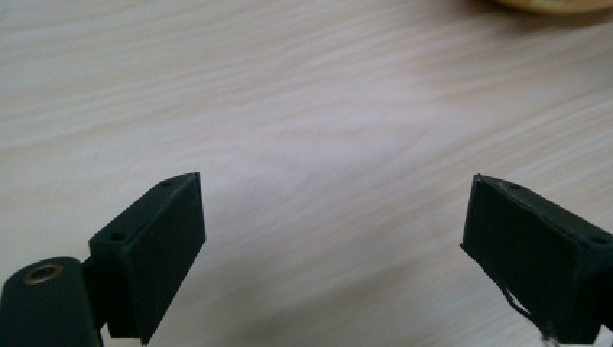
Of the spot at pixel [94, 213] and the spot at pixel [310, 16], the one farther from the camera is the spot at pixel [310, 16].
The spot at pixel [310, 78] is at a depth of 16 centimeters.
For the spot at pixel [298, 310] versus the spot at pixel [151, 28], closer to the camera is the spot at pixel [298, 310].
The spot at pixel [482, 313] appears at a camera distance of 11 centimeters.
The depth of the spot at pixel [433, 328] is 11 centimeters.
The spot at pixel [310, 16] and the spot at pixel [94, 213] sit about 15 centimeters from each other.
